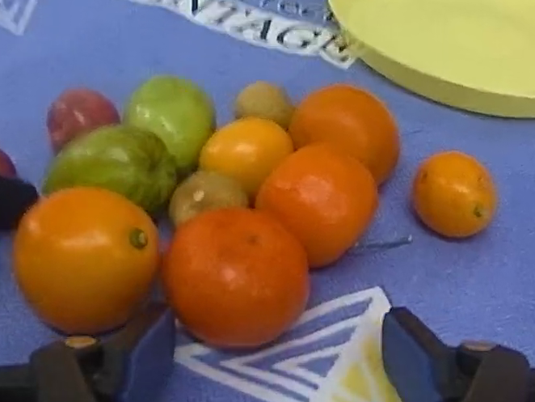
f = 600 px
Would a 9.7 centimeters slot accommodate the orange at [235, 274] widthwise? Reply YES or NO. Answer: YES
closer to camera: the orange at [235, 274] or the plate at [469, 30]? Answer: The orange
